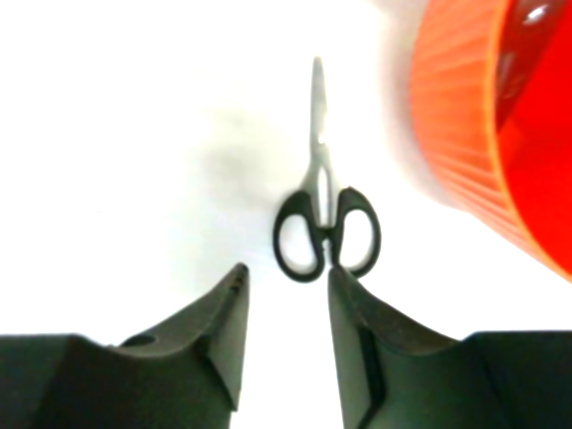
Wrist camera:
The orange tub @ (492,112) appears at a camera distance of 9.8 centimeters.
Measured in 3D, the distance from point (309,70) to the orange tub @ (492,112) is 10.2 centimeters.
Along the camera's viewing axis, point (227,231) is 20.3 centimeters out.
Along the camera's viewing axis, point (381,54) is 17.6 centimeters out.
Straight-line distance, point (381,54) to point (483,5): 7.9 centimeters.
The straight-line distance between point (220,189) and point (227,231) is 2.4 centimeters.
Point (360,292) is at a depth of 10.8 centimeters.
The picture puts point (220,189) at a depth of 19.7 centimeters.
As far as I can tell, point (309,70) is 17.9 centimeters from the camera.
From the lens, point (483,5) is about 10.0 centimeters away.
